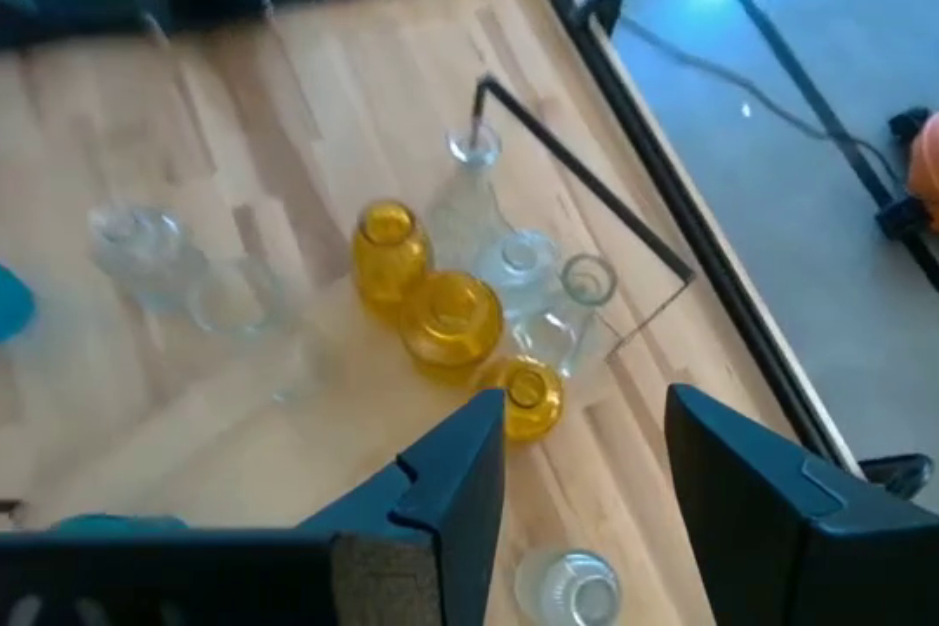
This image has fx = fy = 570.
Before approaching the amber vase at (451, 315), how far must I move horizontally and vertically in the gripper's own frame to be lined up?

Left by 6.6 centimetres, down by 7.6 centimetres.

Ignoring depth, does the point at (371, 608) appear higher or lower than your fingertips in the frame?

Lower.

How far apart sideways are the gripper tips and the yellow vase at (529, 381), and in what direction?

Left by 1.4 centimetres.

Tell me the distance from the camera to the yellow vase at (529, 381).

Around 36.4 centimetres.

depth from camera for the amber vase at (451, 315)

Around 37.1 centimetres.

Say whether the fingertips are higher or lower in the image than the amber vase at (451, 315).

Lower.

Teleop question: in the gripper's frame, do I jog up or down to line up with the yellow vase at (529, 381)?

Down.

